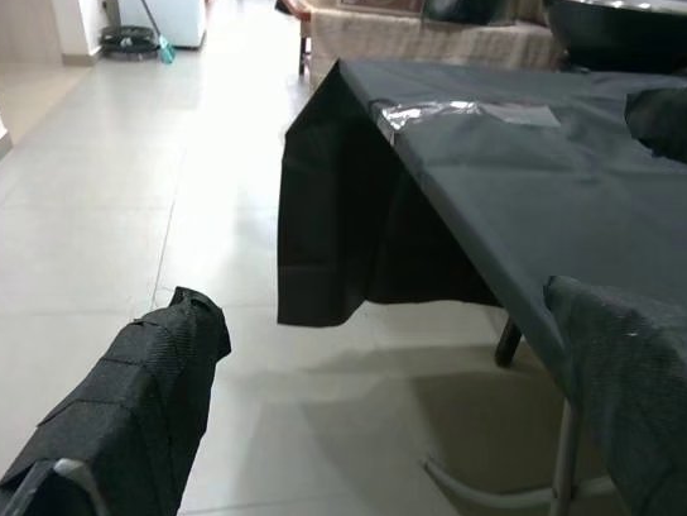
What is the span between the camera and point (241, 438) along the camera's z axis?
0.904m

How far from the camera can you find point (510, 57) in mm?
1092

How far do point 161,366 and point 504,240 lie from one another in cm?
25.3

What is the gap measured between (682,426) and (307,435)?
2.983 ft

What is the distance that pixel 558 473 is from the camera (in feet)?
1.641

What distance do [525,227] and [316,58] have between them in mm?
838

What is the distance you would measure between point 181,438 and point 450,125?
1.357 ft

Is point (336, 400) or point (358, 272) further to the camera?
point (336, 400)

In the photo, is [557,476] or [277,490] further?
[277,490]

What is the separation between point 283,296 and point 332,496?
335mm

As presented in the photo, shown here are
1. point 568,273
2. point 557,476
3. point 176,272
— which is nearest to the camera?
point 568,273

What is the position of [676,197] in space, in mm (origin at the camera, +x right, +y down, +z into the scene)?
(243, -44, 366)

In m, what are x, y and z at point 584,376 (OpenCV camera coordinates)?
(0.043, 0.021, 0.090)

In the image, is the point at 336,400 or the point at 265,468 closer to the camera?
the point at 265,468

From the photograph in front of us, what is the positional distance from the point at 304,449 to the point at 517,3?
102.9cm

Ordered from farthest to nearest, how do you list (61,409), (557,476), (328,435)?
(328,435), (557,476), (61,409)

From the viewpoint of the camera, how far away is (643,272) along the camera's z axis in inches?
10.98

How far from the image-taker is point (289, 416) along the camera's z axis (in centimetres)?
94.9

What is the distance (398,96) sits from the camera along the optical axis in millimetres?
511

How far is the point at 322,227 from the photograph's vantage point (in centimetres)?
74.8

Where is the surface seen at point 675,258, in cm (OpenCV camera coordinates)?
(19.5, 0.0, 29.5)

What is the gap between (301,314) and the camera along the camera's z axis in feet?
2.790

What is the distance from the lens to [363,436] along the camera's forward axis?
0.925 m
